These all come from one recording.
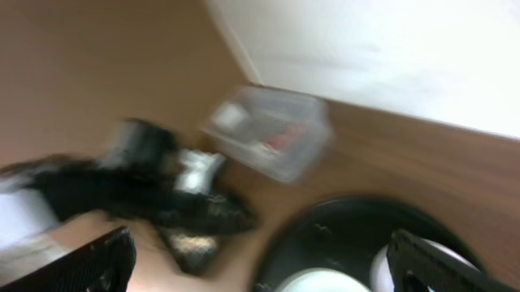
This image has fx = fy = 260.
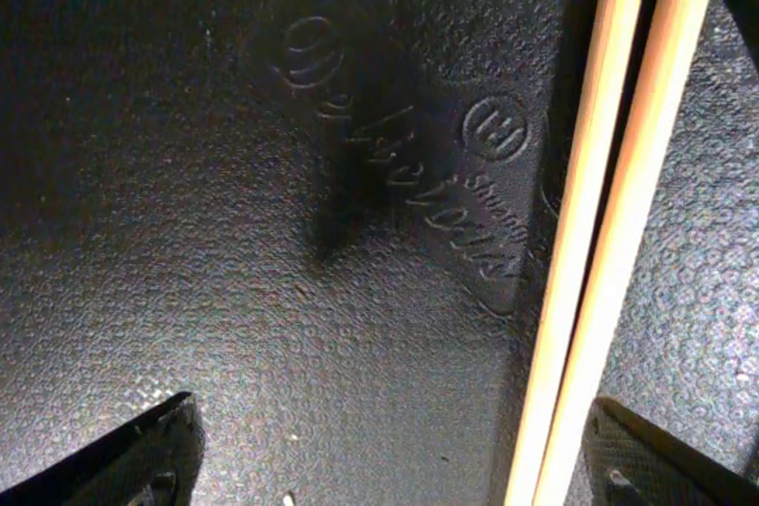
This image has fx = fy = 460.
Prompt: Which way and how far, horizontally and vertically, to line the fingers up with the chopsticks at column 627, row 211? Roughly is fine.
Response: Right 52 mm, up 38 mm

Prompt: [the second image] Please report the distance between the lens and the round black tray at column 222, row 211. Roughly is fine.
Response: Approximately 112 mm

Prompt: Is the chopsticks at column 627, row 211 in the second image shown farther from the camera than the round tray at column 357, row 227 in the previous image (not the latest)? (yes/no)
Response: No

